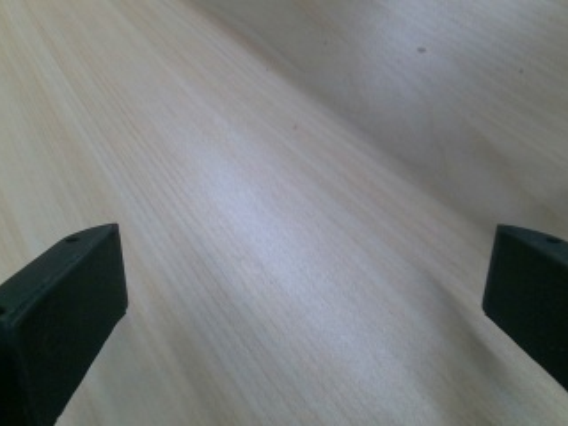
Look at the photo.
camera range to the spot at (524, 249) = 8.2 cm
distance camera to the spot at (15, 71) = 17.4 cm
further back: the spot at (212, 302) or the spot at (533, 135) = the spot at (533, 135)
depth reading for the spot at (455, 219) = 13.5 cm
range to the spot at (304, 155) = 14.8 cm
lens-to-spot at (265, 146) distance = 15.0 cm
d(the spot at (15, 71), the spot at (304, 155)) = 14.3 cm
